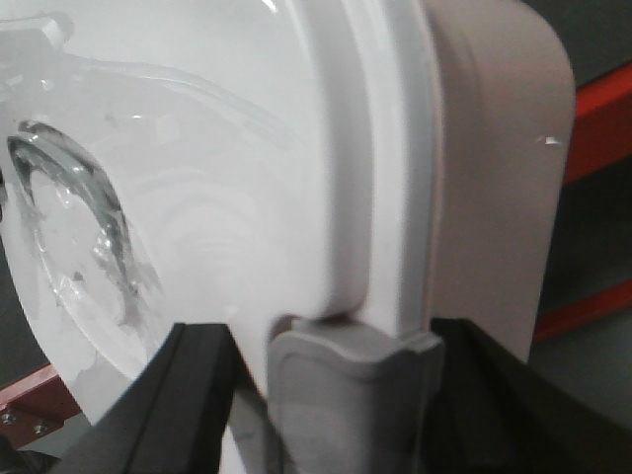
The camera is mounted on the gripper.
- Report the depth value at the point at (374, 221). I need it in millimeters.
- 81 mm
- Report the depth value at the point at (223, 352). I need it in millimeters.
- 98 mm
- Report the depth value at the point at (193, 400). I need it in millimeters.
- 81 mm
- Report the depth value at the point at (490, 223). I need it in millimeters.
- 101 mm
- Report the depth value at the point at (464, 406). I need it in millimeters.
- 81 mm
